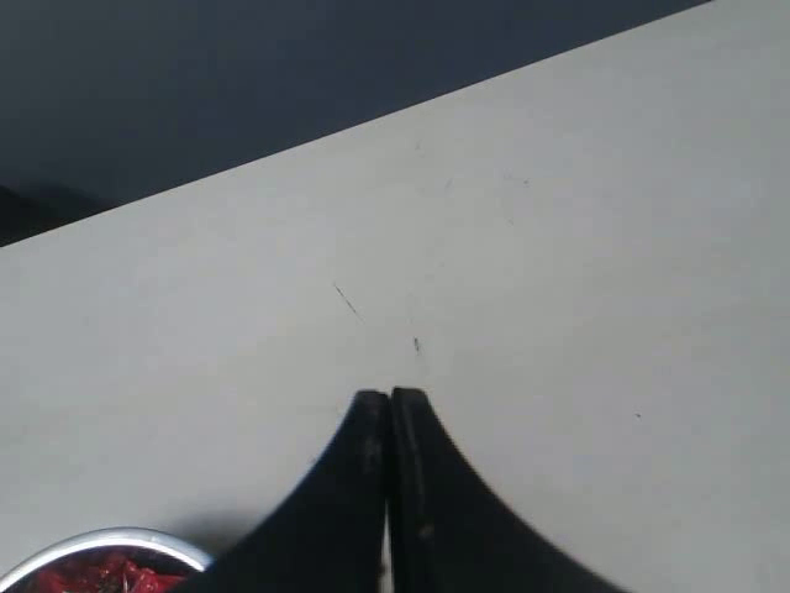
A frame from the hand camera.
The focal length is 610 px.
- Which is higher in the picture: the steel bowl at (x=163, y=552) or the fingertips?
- The fingertips.
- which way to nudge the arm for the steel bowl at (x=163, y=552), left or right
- Left.
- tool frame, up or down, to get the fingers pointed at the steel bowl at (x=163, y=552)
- Down.
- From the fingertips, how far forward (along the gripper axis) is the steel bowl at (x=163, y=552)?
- 12.4 centimetres.
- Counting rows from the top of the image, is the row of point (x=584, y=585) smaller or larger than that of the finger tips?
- Larger.
